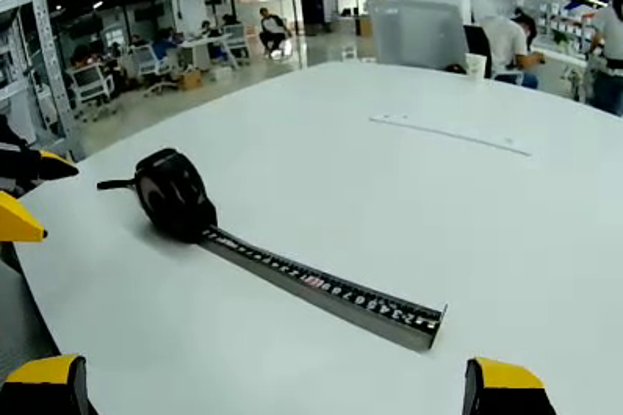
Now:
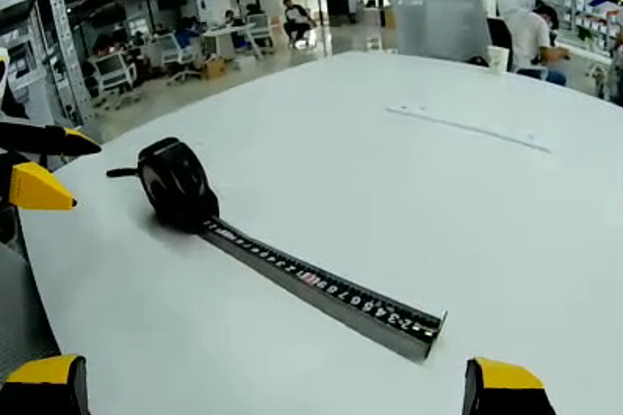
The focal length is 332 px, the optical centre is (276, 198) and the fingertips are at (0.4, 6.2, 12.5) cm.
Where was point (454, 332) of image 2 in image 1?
[452, 324]
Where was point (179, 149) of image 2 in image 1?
[178, 160]
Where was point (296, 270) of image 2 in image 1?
[299, 274]
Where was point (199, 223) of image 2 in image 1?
[198, 232]
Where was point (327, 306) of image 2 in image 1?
[332, 306]
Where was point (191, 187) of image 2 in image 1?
[191, 197]
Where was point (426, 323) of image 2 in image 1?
[428, 317]
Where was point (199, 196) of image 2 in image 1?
[198, 206]
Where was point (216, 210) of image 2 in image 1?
[214, 220]
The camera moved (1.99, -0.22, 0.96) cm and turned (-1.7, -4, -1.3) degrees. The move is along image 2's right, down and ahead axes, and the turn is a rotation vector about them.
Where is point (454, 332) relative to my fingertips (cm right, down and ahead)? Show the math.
Same point in image 1: (452, 324)
Lens distortion: large, but it has little effect on this depth
Corrected for the turn = (452, 324) rotated by (1.7, 4, 1.3) degrees = (478, 322)
Disparity in x = 478 - 454 = 24 px
Pixels from centre = 478 - 276 = 202 px
Depth = (focal length * move right - pixels from centre * move ahead) / disparity = (332 * 1.99 - 202 * 0.96) / 24 = (660.68 - 193.92) / 24 = 466.76 / 24 = 19.4 cm
Right of the camera ~ 12.4 cm
Down from the camera ~ 9.4 cm
Offset = (right, down, depth) - fingertips = (12.4, 9.4, 19.4) - (0.4, 6.2, 12.5) = (12.0, 3.2, 6.9) cm
Between the fingers? no
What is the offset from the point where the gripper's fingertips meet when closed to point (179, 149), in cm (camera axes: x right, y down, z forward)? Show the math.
Same point in image 1: (178, 160)
Lens distortion: small
Corrected for the turn = (178, 160) rotated by (1.7, 4, 1.3) degrees = (203, 149)
Disparity in x = 203 - 179 = 24 px
Pixels from centre = 203 - 276 = -73 px
Depth = (focal length * move right - pixels from centre * move ahead) / disparity = (332 * 1.99 - (-73) * 0.96) / 24 = (660.68 - (-70.08)) / 24 = 730.76 / 24 = 30.4 cm
Right of the camera ~ -9.3 cm
Down from the camera ~ -4.7 cm
Offset = (right, down, depth) - fingertips = (-9.3, -4.7, 30.4) - (0.4, 6.2, 12.5) = (-9.7, -10.9, 17.9) cm
Between the fingers? no
